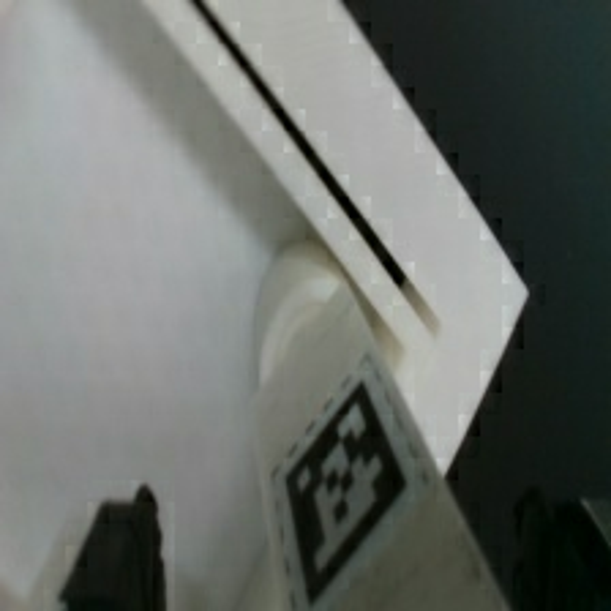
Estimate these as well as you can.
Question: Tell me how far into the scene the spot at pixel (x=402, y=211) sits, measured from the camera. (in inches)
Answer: Estimated at 4.7 in.

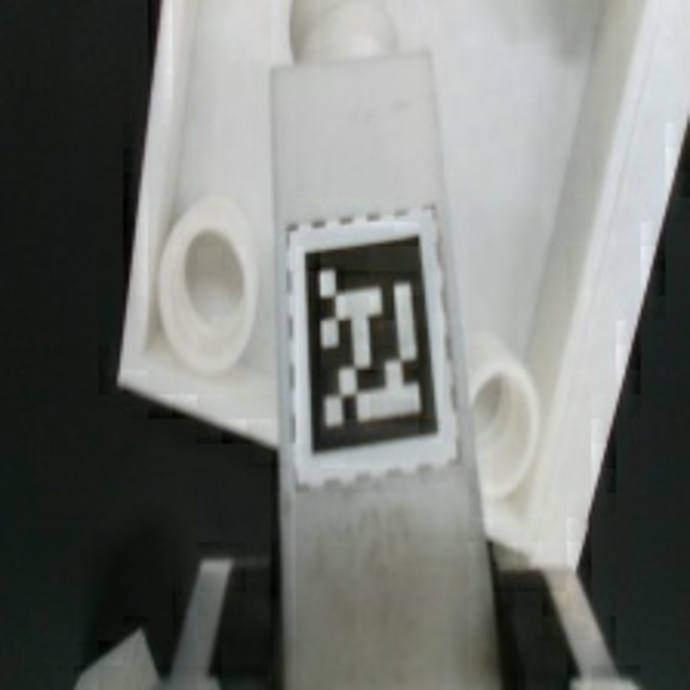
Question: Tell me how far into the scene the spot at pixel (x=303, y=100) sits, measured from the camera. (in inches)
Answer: Estimated at 3.4 in.

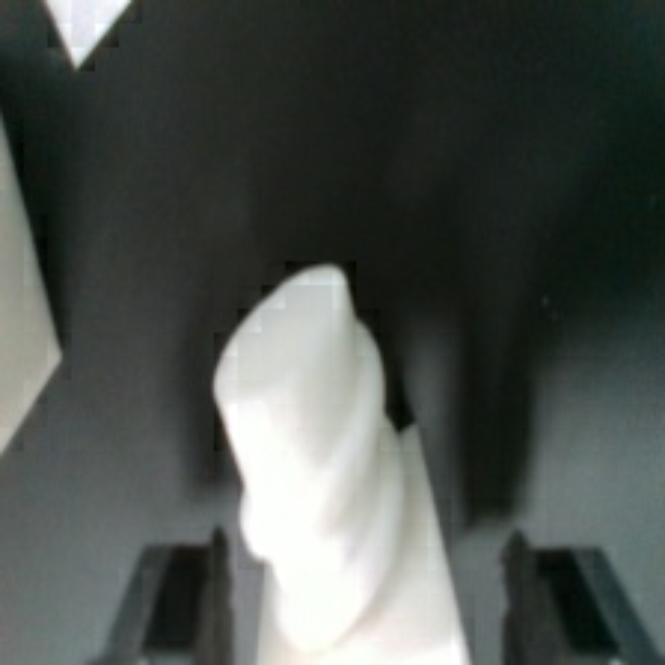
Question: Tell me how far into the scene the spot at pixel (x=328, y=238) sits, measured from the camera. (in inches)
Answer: Estimated at 3.2 in.

